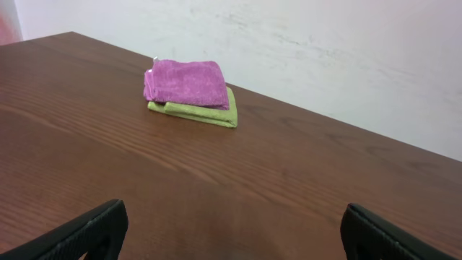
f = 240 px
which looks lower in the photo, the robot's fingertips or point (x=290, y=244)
point (x=290, y=244)
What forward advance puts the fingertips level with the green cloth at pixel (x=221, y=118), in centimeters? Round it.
33 centimeters
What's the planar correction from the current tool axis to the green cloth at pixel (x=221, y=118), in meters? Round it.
left 0.02 meters, then down 0.10 meters
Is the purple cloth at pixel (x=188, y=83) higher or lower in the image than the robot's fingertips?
higher
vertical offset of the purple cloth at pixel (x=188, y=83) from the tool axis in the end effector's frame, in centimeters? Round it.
down 5 centimeters
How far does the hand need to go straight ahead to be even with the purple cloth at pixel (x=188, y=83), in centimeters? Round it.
37 centimeters
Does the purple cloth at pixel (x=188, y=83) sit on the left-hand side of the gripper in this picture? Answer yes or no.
yes
